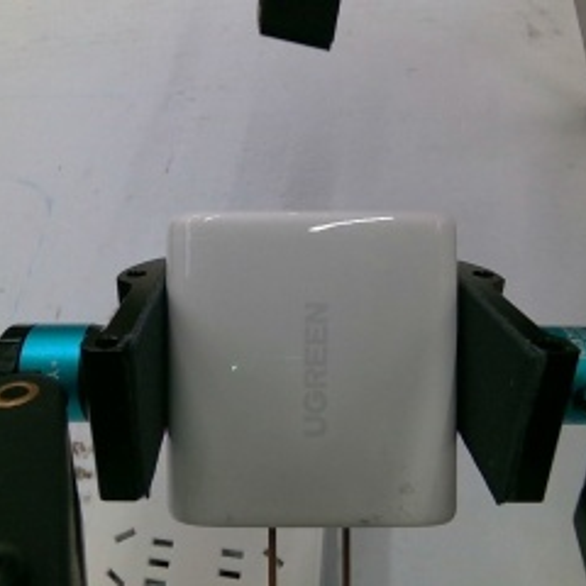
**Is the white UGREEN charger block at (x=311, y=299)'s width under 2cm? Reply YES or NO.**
NO

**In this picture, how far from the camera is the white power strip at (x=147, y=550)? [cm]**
18.5cm

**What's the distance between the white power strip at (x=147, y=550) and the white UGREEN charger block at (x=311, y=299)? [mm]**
139mm

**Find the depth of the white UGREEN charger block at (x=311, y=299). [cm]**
9.0cm

